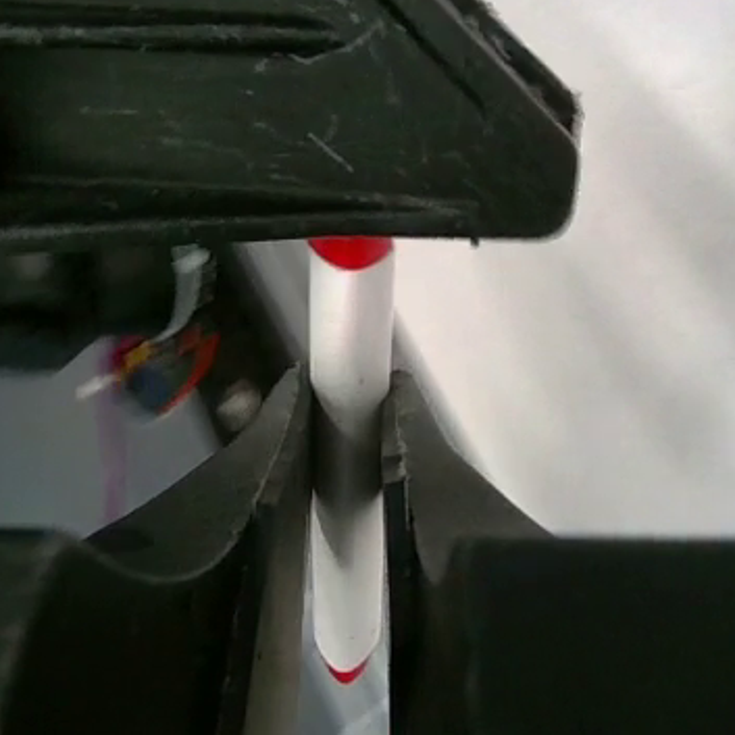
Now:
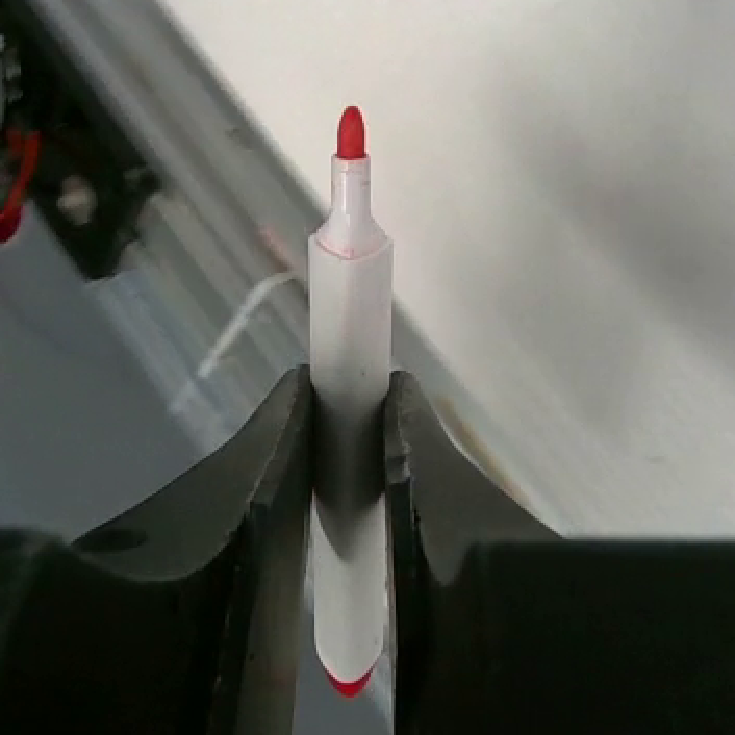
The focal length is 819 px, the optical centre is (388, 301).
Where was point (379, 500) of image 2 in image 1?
moved
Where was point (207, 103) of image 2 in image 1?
hidden
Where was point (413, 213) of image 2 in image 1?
[549, 498]
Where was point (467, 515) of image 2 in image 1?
on the gripper
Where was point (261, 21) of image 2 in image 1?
[426, 305]
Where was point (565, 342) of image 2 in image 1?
hidden
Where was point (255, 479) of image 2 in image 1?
on the gripper
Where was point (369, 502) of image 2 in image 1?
moved
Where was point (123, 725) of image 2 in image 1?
on the gripper
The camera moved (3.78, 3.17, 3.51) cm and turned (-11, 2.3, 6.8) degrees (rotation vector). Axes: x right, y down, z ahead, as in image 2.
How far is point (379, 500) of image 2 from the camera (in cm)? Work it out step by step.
Same point in image 1: it moved, so can't triangulate
Estimated depth ≈ 14.4 cm
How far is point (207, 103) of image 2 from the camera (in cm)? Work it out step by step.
Same point in image 1: hidden, so can't triangulate
Estimated depth ≈ 28.0 cm
